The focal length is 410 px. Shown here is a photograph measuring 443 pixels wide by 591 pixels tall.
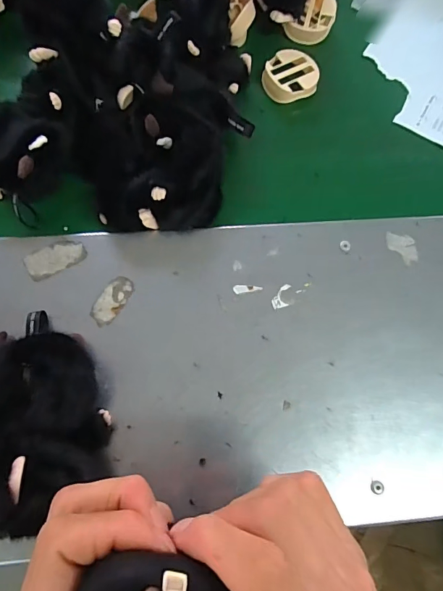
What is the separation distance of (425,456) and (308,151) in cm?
29.6

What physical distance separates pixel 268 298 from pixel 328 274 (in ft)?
0.187

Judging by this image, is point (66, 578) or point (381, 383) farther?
point (381, 383)

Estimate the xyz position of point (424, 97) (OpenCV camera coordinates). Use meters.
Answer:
(0.220, -0.215, 0.442)

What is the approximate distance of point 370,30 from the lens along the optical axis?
1.519 ft

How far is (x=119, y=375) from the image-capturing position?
312 millimetres

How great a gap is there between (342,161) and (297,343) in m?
0.208

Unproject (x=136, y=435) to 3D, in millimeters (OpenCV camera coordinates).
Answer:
(-62, 102, 297)

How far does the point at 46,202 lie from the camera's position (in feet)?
1.221

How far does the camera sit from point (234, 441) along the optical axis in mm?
300

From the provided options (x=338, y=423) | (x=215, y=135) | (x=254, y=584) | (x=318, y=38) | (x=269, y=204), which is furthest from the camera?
(x=318, y=38)

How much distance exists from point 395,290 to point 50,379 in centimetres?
27.6

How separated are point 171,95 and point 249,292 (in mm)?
189

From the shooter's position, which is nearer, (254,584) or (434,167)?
(254,584)

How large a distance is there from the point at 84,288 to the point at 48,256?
0.042 metres

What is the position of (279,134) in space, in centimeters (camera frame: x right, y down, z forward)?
(5.9, -16.4, 41.6)

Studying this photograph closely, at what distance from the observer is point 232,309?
332 millimetres

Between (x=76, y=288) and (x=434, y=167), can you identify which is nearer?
(x=76, y=288)

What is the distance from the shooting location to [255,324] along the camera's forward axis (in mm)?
329

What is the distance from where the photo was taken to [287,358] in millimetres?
321

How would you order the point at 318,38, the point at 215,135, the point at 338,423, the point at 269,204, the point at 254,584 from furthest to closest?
the point at 318,38, the point at 269,204, the point at 215,135, the point at 338,423, the point at 254,584

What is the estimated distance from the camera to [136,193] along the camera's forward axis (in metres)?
0.334

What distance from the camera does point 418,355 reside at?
1.078 ft
